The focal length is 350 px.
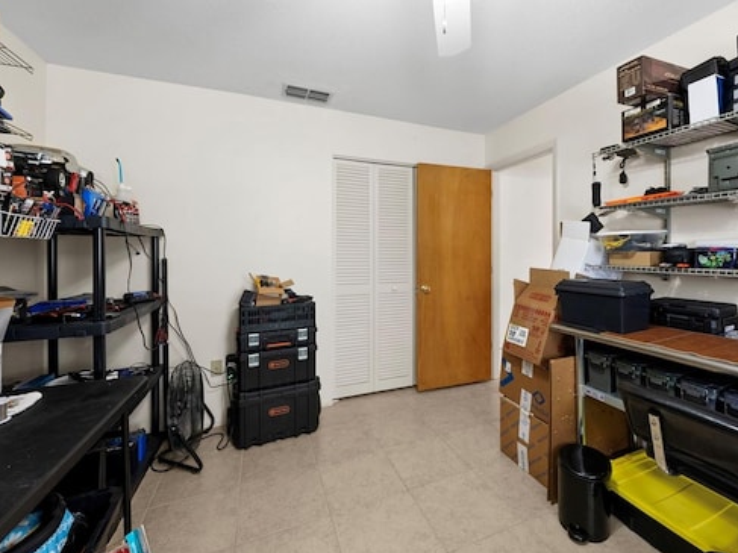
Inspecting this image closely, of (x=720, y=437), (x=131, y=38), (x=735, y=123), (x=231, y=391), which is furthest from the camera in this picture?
(x=231, y=391)

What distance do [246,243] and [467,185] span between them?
2.07 meters

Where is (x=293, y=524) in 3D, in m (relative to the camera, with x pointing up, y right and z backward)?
(-1.18, -0.35, -1.77)

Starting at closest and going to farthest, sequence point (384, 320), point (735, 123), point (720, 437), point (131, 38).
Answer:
point (720, 437), point (735, 123), point (131, 38), point (384, 320)

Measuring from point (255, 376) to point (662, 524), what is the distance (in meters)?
2.29

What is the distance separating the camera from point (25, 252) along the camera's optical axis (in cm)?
234

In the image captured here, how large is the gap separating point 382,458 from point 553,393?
1.13 metres

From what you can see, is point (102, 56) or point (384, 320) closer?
point (102, 56)

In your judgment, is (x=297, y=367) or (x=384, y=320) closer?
(x=297, y=367)

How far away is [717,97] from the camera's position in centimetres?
140

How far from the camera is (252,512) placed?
6.13ft

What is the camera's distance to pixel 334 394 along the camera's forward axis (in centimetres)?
314

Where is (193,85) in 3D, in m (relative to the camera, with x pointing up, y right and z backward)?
(1.39, -1.25, -2.61)

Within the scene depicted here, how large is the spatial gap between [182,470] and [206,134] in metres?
2.25

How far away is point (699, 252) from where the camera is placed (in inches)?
60.6

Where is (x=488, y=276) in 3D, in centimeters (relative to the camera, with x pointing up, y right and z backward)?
(1, 122, -344)

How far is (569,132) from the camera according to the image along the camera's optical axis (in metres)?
2.45

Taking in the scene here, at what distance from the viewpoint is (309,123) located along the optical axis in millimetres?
2902

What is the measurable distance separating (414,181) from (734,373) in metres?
2.66

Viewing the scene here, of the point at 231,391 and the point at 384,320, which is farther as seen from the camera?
the point at 384,320

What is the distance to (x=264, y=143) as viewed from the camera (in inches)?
110

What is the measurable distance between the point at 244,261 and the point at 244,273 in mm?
94

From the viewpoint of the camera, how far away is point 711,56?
5.30 feet
